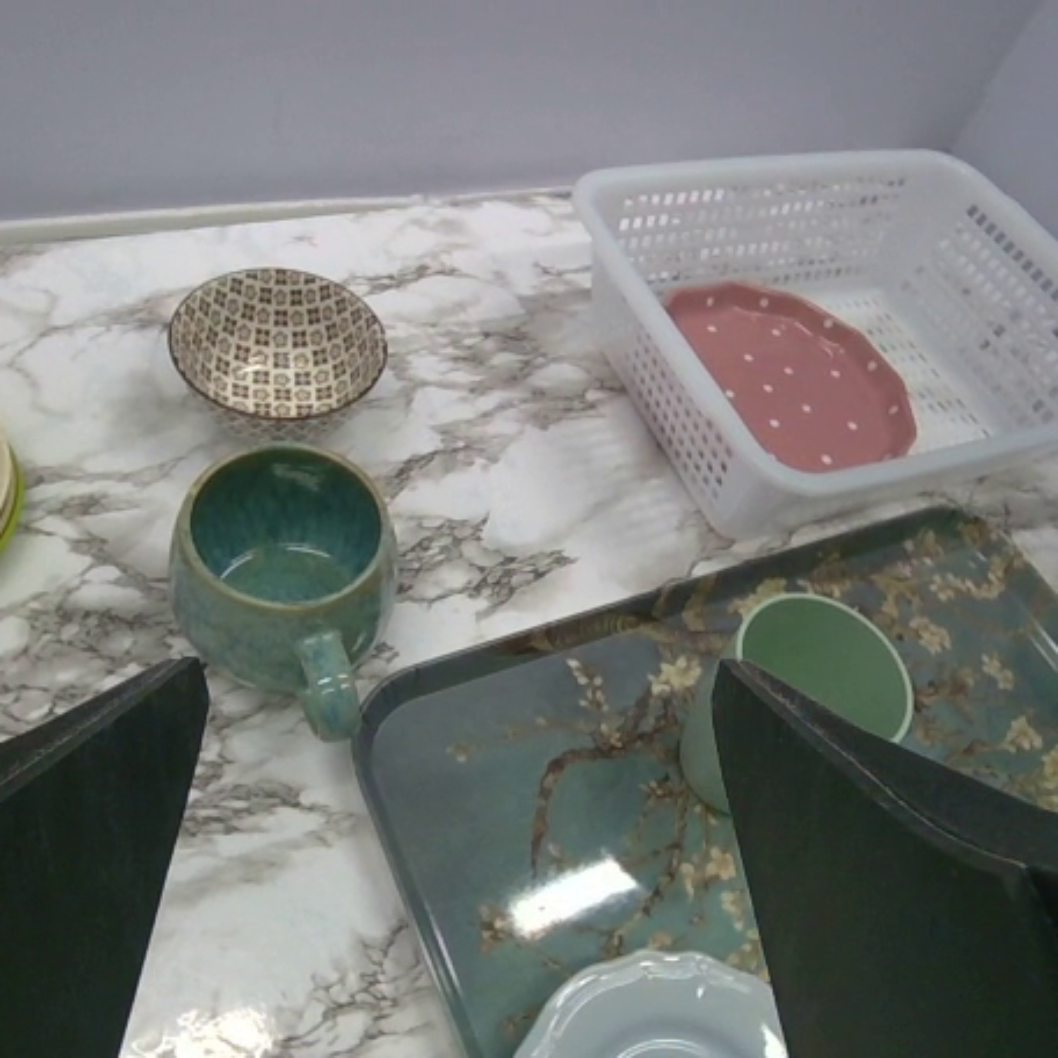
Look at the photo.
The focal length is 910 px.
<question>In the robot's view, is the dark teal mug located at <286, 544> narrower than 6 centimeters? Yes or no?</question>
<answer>no</answer>
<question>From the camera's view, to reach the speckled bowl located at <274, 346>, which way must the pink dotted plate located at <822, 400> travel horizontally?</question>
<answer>left</answer>
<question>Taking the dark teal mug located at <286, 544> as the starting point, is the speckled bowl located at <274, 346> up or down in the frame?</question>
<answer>up</answer>
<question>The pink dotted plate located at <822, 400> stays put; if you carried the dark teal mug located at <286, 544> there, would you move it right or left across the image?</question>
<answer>right</answer>
